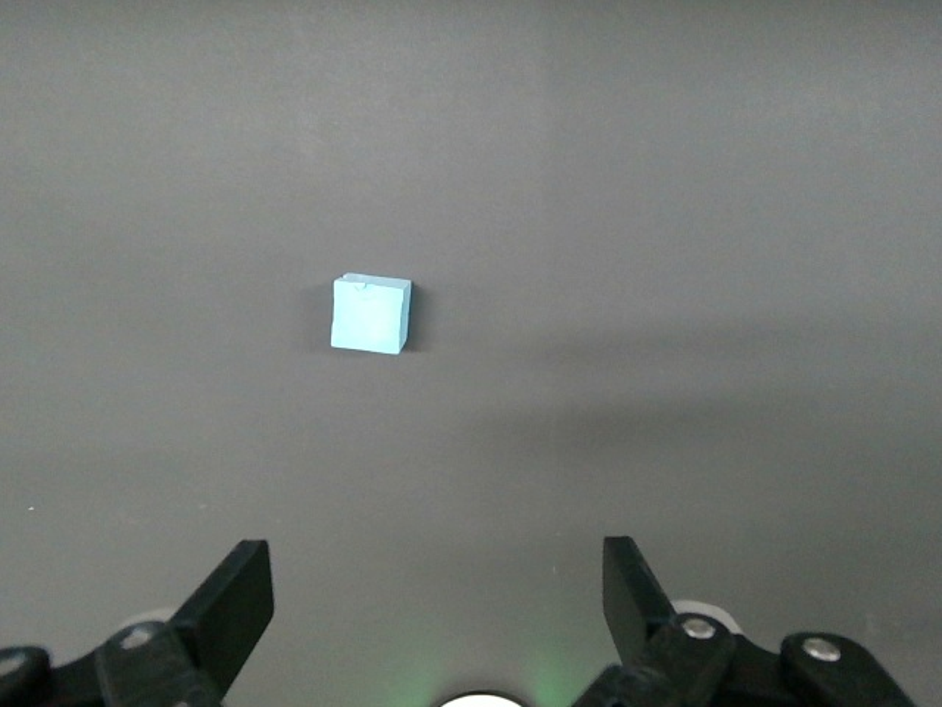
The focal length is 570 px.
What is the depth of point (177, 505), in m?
0.613
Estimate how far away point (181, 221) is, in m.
0.535
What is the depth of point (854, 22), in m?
0.487
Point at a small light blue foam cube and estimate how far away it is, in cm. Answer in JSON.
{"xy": [371, 305], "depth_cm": 49.1}
